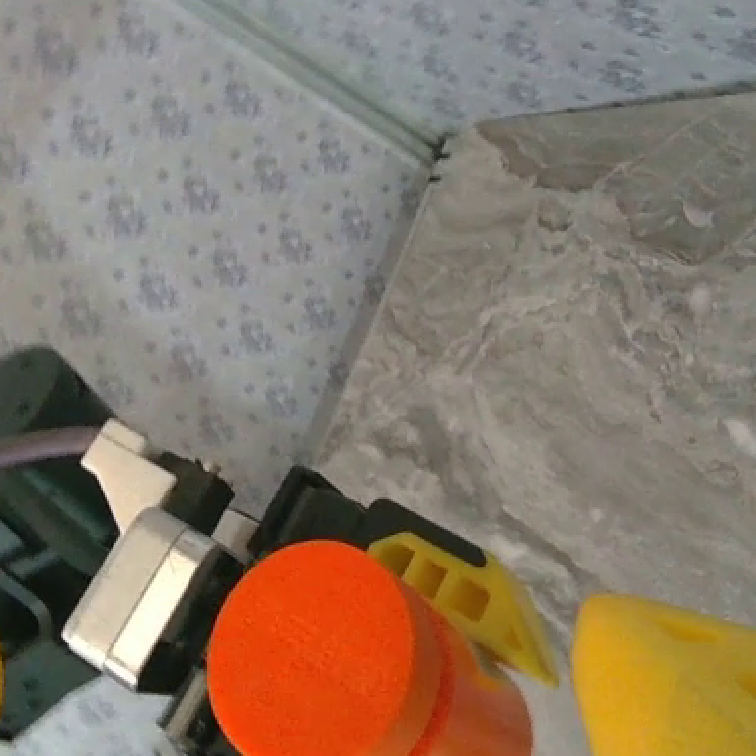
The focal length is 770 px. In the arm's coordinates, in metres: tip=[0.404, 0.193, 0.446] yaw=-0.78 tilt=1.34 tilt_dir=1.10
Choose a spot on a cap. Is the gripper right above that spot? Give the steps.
Cap: at (314, 632)
Spot straight below the gripper: right of the picture
Error right in the picture ≈ -0.054 m
Error up in the picture ≈ 0.031 m
Picture right, in the arm's axes = (cos(yaw), sin(yaw)) = (cos(-0.78), sin(-0.78)) = (0.711, -0.703)
Picture up, in the arm's axes = (-sin(yaw), cos(yaw)) = (0.703, 0.711)
Move = error right × picture right + error up × picture up = -0.054 × (0.711, -0.703) + 0.031 × (0.703, 0.711) = (-0.017, 0.060) m
Target = tip + move = (0.404, 0.193) + (-0.017, 0.060) = (0.387, 0.253) m
Distance to move = √((-0.017)² + 0.060²) = 0.062 m
Lined up (within 0.02 m)? 0.062 ≥ 0.02, so no
